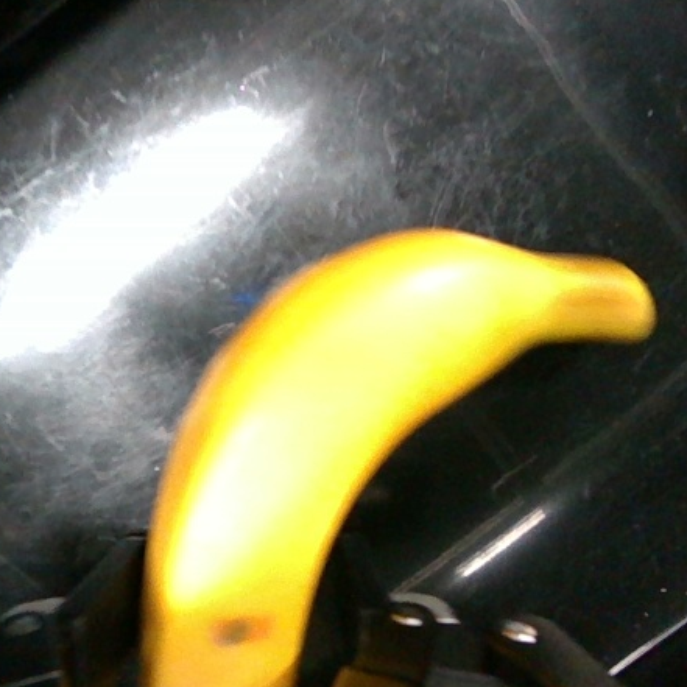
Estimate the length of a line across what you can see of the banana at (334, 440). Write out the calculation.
Real span ≈ 10.7 cm
Edge pixels: (142, 635), (523, 250)
Apparent span = √((523 − 142)² + (635 − 250)²) = 542 px
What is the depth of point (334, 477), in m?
0.11
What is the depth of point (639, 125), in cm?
14.6
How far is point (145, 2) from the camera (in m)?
0.14
